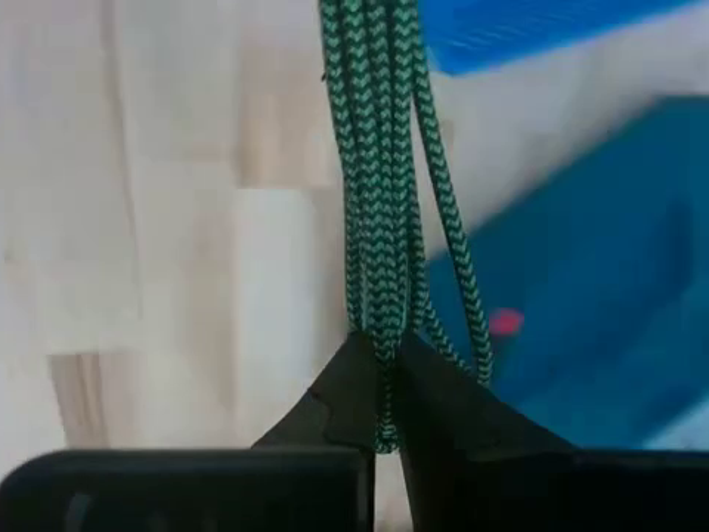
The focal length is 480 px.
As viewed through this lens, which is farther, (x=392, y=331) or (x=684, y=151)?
(x=684, y=151)

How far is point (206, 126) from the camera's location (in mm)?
198

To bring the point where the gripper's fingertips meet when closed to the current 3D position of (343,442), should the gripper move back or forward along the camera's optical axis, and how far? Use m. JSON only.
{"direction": "back", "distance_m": 0.049}

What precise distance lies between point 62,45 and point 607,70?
0.837ft

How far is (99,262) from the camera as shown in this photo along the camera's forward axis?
0.21 meters

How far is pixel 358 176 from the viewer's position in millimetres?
94

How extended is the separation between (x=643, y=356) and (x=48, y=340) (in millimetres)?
379

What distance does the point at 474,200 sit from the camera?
0.866 ft

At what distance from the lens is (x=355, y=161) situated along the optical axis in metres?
0.09

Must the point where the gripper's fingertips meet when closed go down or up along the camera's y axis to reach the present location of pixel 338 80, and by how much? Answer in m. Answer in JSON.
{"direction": "up", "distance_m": 0.054}

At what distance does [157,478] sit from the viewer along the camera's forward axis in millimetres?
35

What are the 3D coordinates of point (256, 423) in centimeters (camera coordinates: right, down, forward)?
(-5.8, 9.3, 28.0)

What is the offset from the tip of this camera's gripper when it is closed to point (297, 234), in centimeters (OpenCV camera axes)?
(-3.4, -3.5, 12.6)

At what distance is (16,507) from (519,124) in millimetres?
261

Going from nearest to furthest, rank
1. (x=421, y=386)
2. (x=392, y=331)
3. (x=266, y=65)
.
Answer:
(x=421, y=386), (x=392, y=331), (x=266, y=65)

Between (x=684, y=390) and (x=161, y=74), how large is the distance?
1.198 ft

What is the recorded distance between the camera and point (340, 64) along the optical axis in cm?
8.9

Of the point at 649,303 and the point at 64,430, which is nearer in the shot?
the point at 64,430

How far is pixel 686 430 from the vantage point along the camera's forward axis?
0.32 meters

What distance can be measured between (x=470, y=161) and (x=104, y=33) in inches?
6.87

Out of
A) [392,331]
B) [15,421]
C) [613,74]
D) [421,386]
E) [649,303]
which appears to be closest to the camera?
[421,386]

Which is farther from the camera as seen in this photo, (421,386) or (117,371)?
(117,371)

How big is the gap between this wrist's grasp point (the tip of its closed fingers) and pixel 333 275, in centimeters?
14.6

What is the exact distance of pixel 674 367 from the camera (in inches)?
13.42

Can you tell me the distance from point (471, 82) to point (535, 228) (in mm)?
94

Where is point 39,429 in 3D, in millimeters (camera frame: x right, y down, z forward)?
(-158, 82, 232)

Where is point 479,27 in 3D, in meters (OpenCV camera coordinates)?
(0.046, -0.088, 0.178)
